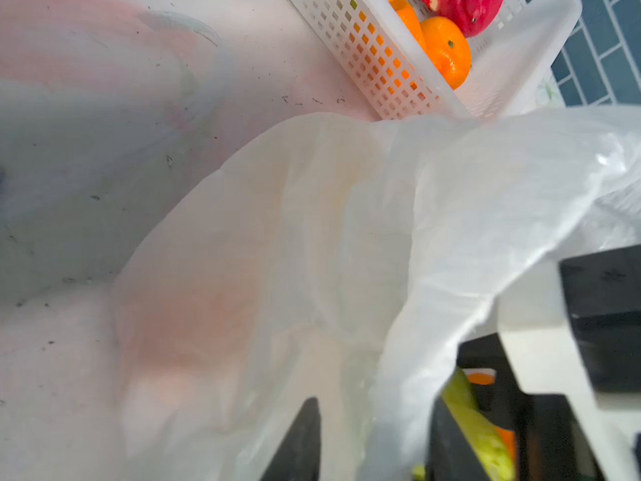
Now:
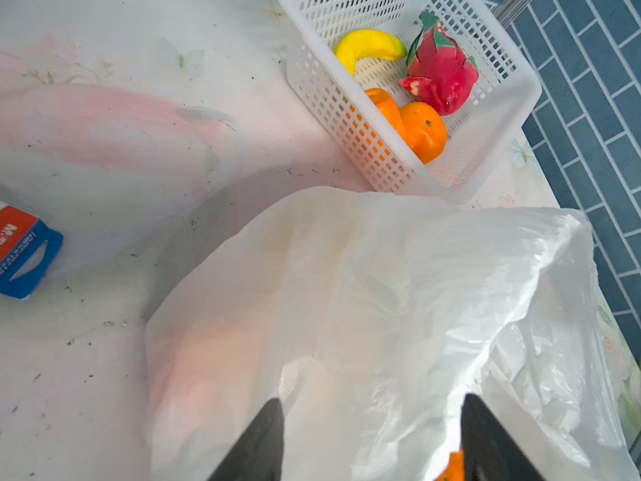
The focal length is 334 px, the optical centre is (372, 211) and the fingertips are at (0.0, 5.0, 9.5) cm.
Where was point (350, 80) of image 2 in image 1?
out of view
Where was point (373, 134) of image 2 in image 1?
[388, 50]
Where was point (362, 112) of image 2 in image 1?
[377, 20]
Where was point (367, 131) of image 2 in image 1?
[380, 48]
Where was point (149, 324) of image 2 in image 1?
[118, 280]
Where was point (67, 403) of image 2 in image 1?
[22, 375]
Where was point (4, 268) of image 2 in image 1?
out of view
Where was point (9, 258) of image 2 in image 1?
out of view
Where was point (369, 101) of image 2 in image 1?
[388, 5]
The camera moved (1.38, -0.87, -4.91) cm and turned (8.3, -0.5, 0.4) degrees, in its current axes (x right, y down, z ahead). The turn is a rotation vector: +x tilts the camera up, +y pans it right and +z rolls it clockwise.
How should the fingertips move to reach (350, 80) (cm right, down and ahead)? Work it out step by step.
In image 1: out of view, so can't triangulate
Depth by eye ≈ 29.4 cm
Right of the camera ≈ -2.0 cm
Down from the camera ≈ -10.8 cm
Offset = (right, down, depth) − fingertips = (-2.0, -10.8, 29.4) − (0.0, 5.0, 9.5) = (-2.0, -15.8, 19.9) cm
Is that point where the fingertips would close? no
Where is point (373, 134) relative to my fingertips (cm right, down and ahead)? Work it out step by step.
In image 1: (388, 50)
Lens distortion: small, but non-square pixels can throw off triangulation
Depth by eye ≈ 33.0 cm
Right of the camera ≈ 0.0 cm
Down from the camera ≈ -7.1 cm
Offset = (right, down, depth) − fingertips = (0.0, -7.1, 33.0) − (0.0, 5.0, 9.5) = (0.0, -12.1, 23.5) cm
Is that point where the fingertips would close? no
